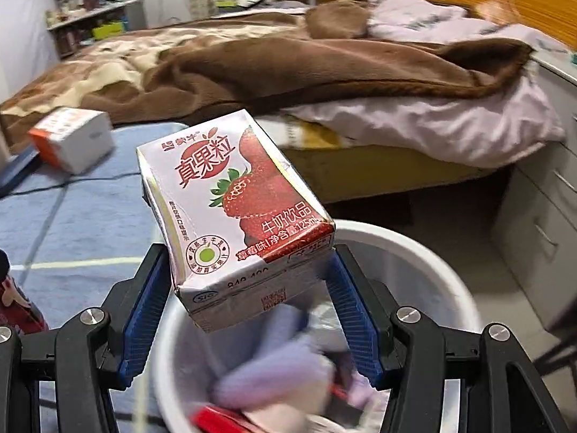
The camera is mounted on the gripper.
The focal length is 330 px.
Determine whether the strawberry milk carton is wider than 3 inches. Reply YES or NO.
NO

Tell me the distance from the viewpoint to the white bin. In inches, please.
The white bin is at a depth of 9.2 inches.

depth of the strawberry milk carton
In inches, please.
Seen from the camera, the strawberry milk carton lies at a depth of 4.1 inches.

